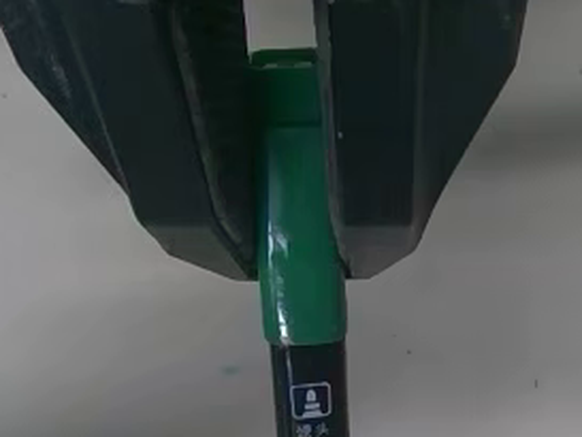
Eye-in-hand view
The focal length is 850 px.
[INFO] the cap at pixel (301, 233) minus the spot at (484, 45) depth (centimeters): 3
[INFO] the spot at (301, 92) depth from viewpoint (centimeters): 9
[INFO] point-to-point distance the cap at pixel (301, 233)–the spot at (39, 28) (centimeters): 4
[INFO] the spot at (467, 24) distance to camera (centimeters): 6
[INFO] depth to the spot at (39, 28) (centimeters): 7
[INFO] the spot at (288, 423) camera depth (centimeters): 10
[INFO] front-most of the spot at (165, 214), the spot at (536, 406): spot at (165, 214)
